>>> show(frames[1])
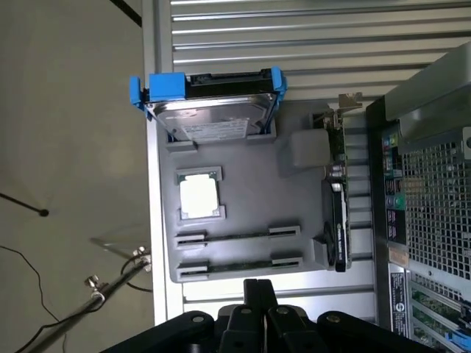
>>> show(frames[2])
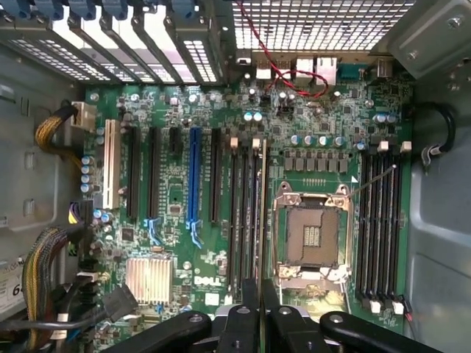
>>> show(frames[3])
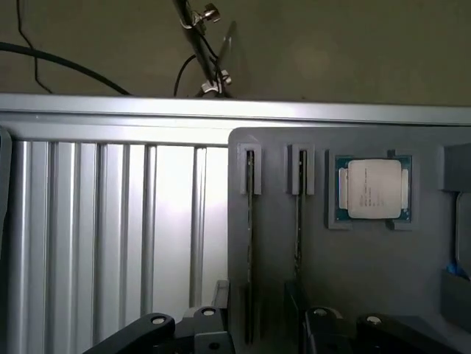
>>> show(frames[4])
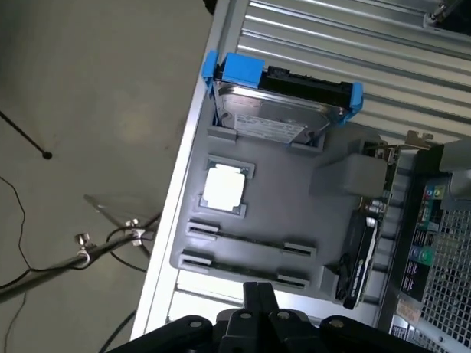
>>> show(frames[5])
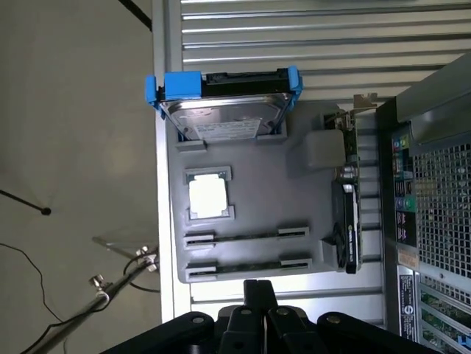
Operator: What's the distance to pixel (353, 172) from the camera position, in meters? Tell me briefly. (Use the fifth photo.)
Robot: Looking through the camera, pixel (353, 172) is about 0.279 m away.
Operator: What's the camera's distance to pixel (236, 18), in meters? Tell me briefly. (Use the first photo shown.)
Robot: In camera coordinates, pixel (236, 18) has a depth of 0.378 m.
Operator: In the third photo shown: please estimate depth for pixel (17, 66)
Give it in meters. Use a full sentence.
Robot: Judging by eye, pixel (17, 66) is 1.123 m from the camera.
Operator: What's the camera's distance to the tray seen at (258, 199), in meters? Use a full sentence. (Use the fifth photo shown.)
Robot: The camera sees the tray seen at (258, 199) at a depth of 0.353 m.
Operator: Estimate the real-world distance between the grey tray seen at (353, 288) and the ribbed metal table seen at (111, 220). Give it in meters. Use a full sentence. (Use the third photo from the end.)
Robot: The 3D distance between the grey tray seen at (353, 288) and the ribbed metal table seen at (111, 220) comes to 0.198 m.
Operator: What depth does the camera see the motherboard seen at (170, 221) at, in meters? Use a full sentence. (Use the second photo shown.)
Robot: Seen from the camera, the motherboard seen at (170, 221) lies at a depth of 0.290 m.
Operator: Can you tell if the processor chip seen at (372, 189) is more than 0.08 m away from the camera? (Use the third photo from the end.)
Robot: Yes.
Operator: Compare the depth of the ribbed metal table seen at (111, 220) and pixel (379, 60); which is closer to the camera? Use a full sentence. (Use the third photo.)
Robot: Of the two, the ribbed metal table seen at (111, 220) and pixel (379, 60), the one nearest the camera is the ribbed metal table seen at (111, 220).
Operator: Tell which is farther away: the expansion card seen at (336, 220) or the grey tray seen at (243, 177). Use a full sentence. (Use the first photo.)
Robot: Given the expansion card seen at (336, 220) and the grey tray seen at (243, 177), the farther one from the lens is the grey tray.
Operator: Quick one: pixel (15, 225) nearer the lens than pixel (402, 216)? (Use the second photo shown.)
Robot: Yes.
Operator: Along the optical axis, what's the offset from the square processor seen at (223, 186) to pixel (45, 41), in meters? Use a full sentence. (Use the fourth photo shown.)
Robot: The additional distance from the camera to pixel (45, 41), beyond the square processor seen at (223, 186), is 0.933 m.
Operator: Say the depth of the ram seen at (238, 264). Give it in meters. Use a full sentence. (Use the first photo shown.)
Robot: From where the picture was taken, the ram seen at (238, 264) is about 0.348 m away.
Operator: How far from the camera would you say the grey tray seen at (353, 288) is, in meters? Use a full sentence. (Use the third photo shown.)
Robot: The depth of the grey tray seen at (353, 288) is 0.219 m.
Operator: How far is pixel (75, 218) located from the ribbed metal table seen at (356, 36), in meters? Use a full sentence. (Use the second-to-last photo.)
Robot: Taking depth into account, pixel (75, 218) and the ribbed metal table seen at (356, 36) are 1.210 m apart.
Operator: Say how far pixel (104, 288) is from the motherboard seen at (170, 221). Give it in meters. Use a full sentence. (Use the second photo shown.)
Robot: In the real scene, pixel (104, 288) and the motherboard seen at (170, 221) are separated by 0.098 m, point to point.
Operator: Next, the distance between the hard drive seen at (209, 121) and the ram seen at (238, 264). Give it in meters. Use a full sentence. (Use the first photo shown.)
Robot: The Euclidean distance from the hard drive seen at (209, 121) to the ram seen at (238, 264) measures 0.182 m.
